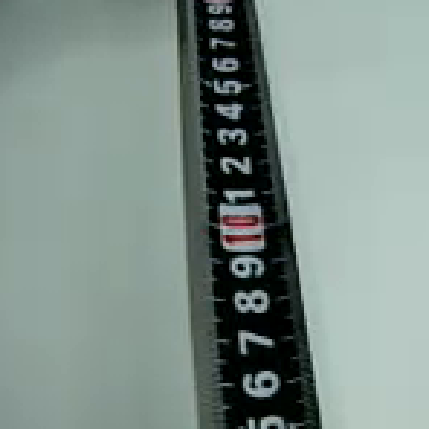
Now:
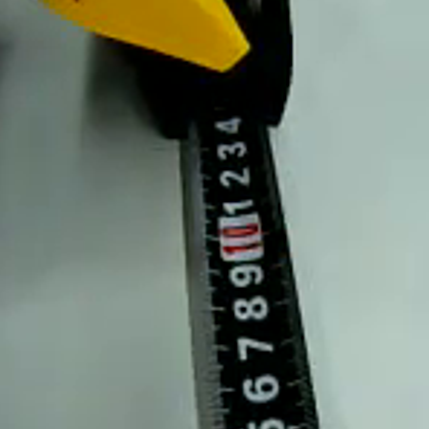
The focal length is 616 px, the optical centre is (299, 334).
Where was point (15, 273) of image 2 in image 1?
[36, 67]
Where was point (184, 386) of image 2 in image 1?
[167, 126]
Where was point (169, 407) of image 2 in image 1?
[154, 140]
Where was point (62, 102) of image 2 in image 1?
out of view
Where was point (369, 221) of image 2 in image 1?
[322, 22]
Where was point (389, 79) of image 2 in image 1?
out of view
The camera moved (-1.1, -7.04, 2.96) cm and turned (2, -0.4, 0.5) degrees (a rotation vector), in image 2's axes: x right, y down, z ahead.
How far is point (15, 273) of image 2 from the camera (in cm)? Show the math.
In image 1: (36, 67)
Lens distortion: too large to triangulate
Estimated depth ≈ 16.5 cm
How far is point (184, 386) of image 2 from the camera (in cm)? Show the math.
In image 1: (167, 126)
Lens distortion: too large to triangulate
Estimated depth ≈ 15.1 cm
